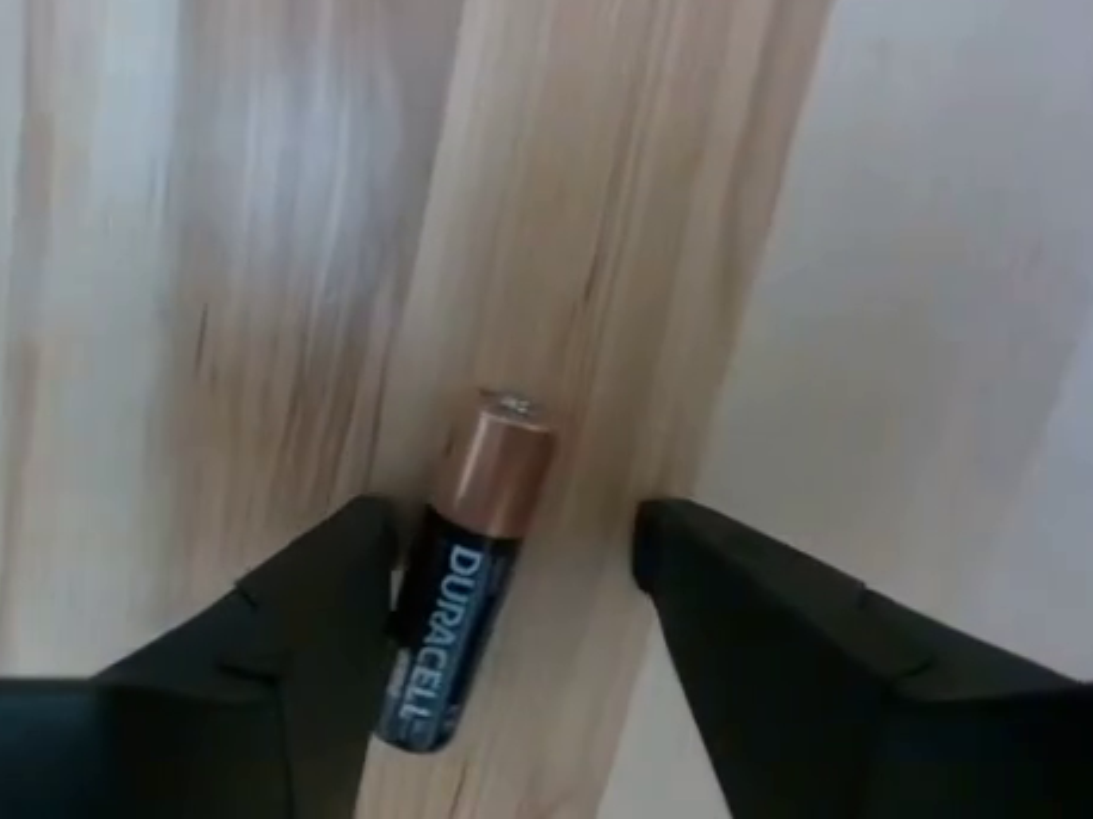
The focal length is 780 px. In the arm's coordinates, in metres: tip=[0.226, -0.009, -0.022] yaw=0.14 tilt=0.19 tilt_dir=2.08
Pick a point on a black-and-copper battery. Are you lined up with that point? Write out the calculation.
Black-and-copper battery: at (457, 602)
Where the gripper would land: (520, 531)
Offset right in the image: about -0.008 m
Offset up in the image: about -0.001 m
Image right, in the arm's axes = (cos(yaw), sin(yaw)) = (cos(0.14), sin(0.14)) = (0.990, 0.140)
Image up, in the arm's axes = (-sin(yaw), cos(yaw)) = (-0.140, 0.990)
Move = offset right * image right + offset up * image up = -0.008 * (0.990, 0.140) + (-0.001) * (-0.140, 0.990) = (-0.008, -0.002) m
New position = tip + move = (0.226, -0.009) + (-0.008, -0.002) = (0.218, -0.011) m
Length of the move = sqrt((-0.008)^2 + (-0.002)^2) = 0.008 m
Lined up (within 0.02 m)? 0.008 < 0.02, so yes
